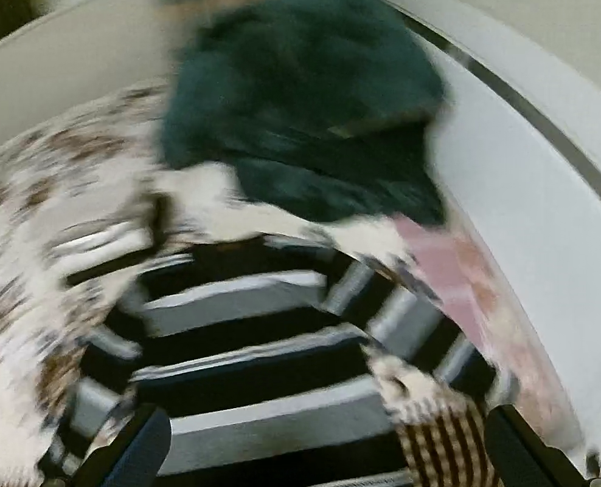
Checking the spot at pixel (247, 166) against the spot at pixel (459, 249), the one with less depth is the spot at pixel (459, 249).
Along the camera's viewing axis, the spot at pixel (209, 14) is 1543 millimeters out.
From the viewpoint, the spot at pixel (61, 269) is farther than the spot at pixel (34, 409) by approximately 257 millimeters.
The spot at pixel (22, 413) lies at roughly 628 millimeters from the camera.
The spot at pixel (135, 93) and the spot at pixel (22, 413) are 1357 millimeters apart.
